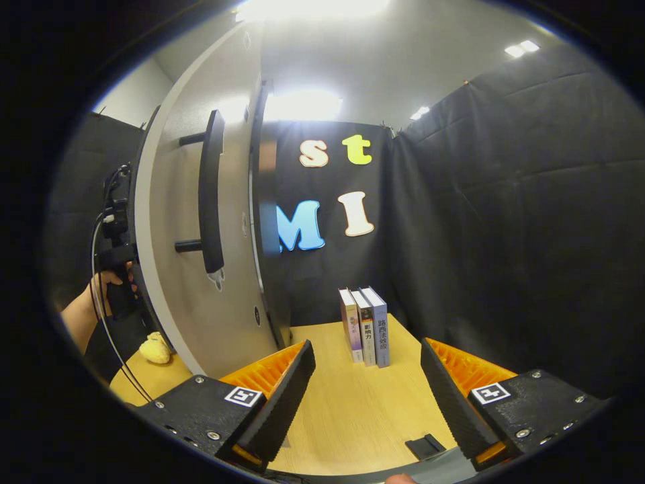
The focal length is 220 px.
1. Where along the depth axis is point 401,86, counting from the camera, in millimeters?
roughly 1866 millimeters
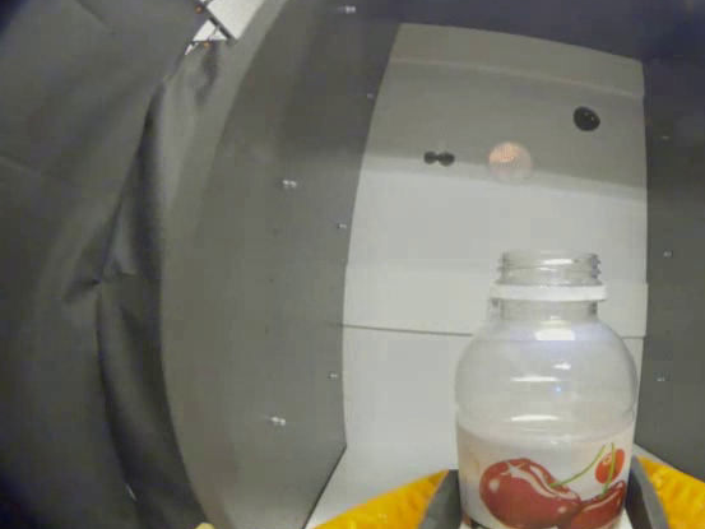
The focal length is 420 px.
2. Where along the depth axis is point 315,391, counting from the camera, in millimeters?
roughly 327 millimeters
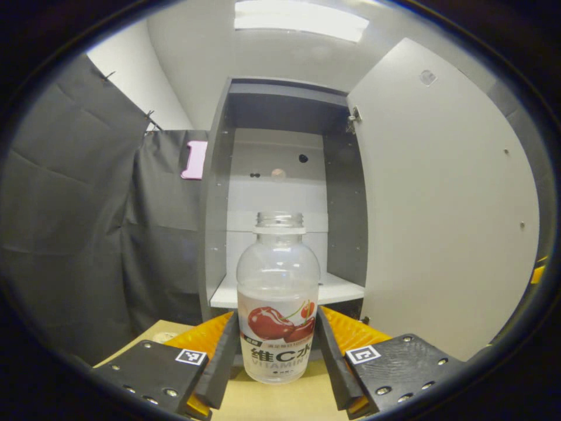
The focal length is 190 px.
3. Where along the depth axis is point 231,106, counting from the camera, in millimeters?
roughly 468 millimeters
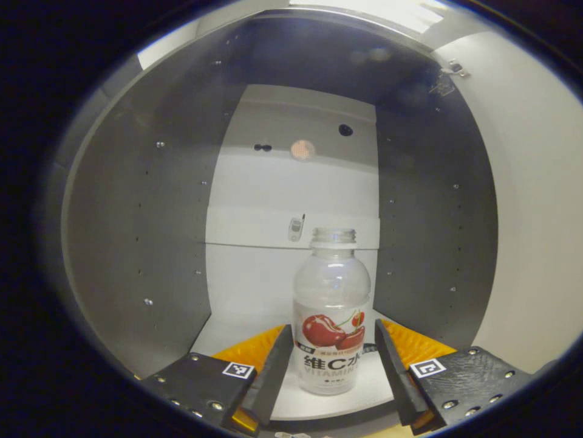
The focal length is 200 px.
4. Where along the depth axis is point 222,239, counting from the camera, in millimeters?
roughly 319 millimeters
